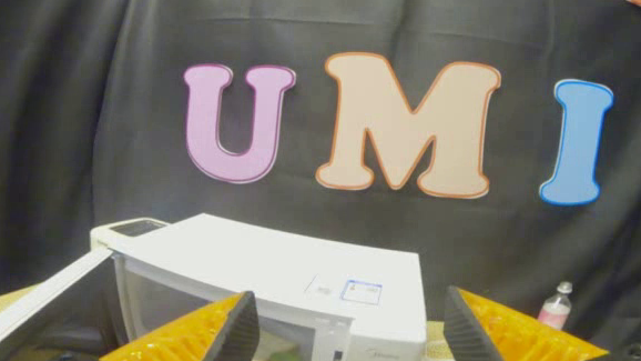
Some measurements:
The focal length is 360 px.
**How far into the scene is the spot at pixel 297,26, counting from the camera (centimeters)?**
73.0 cm.

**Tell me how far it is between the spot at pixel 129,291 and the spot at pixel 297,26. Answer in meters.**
0.689 m.

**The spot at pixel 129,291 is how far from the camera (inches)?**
16.7 in.

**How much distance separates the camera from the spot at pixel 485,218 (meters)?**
0.683 m.

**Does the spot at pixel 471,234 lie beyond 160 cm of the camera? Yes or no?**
No.

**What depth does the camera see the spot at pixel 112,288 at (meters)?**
0.395 m.

